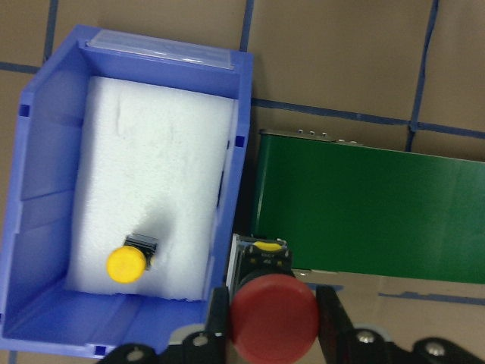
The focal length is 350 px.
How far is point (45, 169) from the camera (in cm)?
34.9
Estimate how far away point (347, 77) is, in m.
0.469
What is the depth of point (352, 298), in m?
0.495
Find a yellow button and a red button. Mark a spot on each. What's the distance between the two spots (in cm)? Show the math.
Yellow button: pixel (126, 262), depth ≈ 38.2 cm
Red button: pixel (273, 309), depth ≈ 13.5 cm
Gap across the image ≈ 14.4 cm
Depth gap = 38.2 - 13.5 = 24.7 cm
Straight-line distance = sqrt(gap across the image^2 + depth gap^2) = sqrt(14.4^2 + 24.7^2) = 28.6 cm
